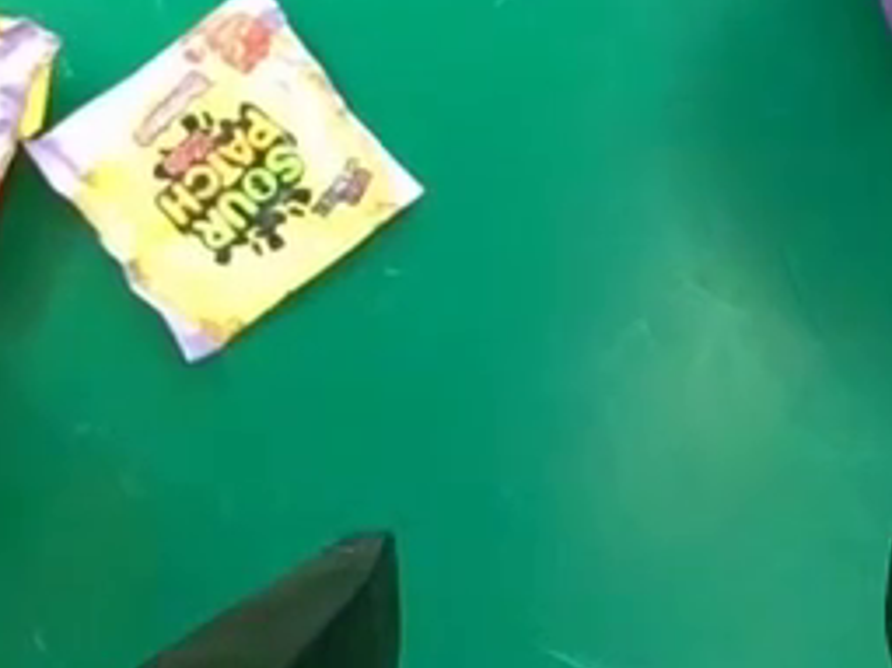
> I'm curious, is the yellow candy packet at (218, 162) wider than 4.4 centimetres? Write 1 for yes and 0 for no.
1
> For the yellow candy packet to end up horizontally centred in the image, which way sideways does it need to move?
right
